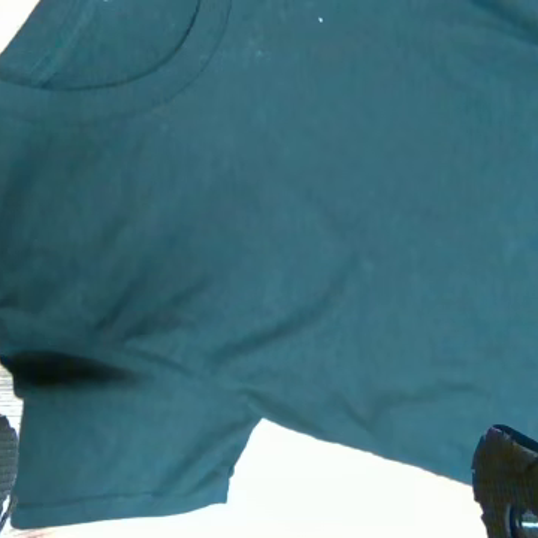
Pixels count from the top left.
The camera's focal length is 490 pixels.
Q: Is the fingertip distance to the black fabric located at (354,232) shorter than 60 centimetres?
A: Yep.
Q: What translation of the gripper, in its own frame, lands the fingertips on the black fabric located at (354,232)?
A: Right 7.7 centimetres, down 6.0 centimetres, forward 26.1 centimetres.
